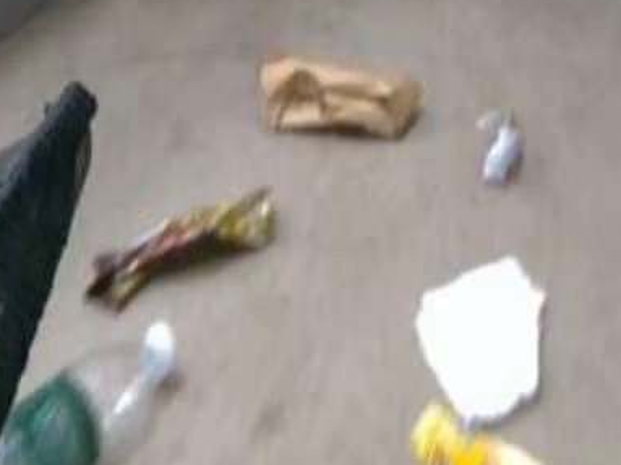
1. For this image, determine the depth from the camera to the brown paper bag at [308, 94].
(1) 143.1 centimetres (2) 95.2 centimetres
2
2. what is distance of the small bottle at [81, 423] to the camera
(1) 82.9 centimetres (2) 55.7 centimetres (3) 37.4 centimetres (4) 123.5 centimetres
2
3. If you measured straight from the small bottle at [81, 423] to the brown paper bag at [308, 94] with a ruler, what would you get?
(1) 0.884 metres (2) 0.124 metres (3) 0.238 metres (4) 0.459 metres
4
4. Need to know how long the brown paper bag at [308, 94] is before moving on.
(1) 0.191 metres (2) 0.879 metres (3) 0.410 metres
1
